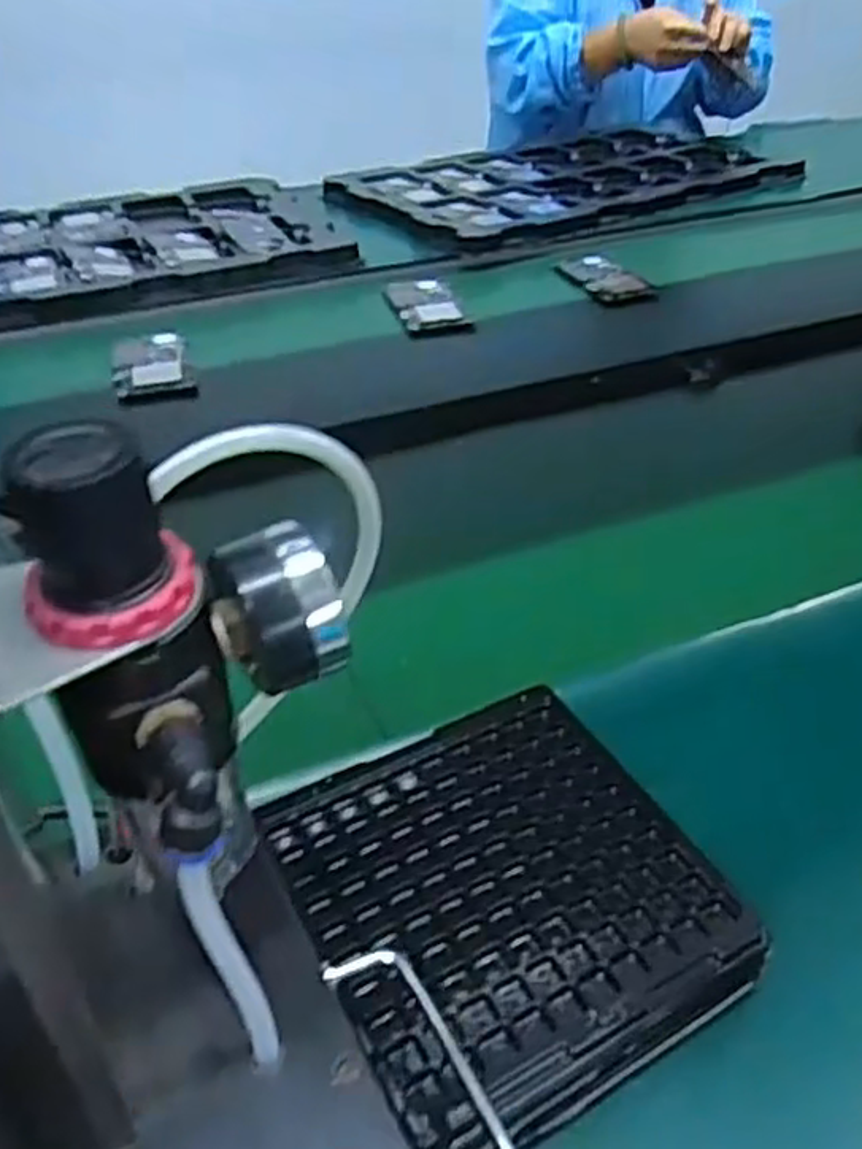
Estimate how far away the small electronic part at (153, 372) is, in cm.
89.1
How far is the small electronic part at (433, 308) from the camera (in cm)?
100.6
